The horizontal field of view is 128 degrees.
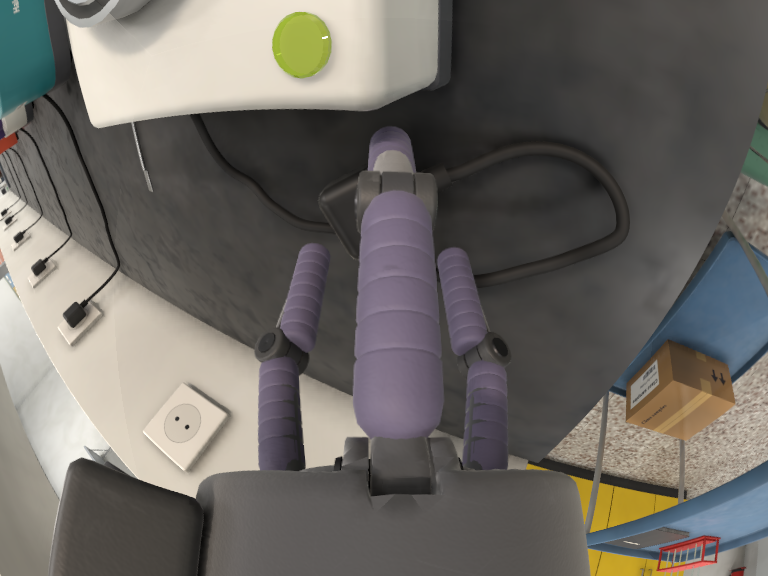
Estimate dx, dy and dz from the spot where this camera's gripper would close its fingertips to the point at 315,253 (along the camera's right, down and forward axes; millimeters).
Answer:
(-29, 4, 9)

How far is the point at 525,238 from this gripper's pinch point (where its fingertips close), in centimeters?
7.2

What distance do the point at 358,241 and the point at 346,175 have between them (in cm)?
2.9

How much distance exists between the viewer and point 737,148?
76mm

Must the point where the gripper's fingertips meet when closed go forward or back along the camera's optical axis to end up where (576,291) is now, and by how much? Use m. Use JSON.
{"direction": "forward", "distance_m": 0.029}

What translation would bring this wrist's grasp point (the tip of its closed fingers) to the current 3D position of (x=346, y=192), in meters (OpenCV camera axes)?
(-0.016, -0.020, 0.003)

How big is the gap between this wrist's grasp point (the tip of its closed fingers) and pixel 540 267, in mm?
66

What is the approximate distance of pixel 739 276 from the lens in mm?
563

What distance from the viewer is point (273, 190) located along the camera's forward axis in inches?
8.25

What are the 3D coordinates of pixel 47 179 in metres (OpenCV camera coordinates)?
(-0.795, -0.256, 0.504)

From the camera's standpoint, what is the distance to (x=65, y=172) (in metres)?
0.402

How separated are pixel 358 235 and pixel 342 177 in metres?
0.026

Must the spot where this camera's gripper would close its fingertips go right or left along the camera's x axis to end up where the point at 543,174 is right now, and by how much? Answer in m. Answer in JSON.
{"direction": "right", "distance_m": 0.067}

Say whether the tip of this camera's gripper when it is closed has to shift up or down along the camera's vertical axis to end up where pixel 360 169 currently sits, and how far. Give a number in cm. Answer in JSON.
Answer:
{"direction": "up", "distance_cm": 3.0}

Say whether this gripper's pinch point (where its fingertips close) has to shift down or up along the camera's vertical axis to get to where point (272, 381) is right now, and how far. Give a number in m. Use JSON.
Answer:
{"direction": "down", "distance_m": 0.048}

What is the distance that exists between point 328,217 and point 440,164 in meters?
0.051

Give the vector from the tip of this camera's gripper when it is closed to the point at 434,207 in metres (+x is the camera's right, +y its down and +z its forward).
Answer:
(0.009, 0.002, -0.064)

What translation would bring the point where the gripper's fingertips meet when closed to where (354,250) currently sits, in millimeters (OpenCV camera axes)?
(-13, 2, 16)

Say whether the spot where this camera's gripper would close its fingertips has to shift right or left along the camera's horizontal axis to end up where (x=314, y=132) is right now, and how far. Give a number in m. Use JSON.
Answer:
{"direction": "left", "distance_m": 0.038}

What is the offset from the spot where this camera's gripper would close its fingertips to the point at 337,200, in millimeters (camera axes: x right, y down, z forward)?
(-20, -17, 5)
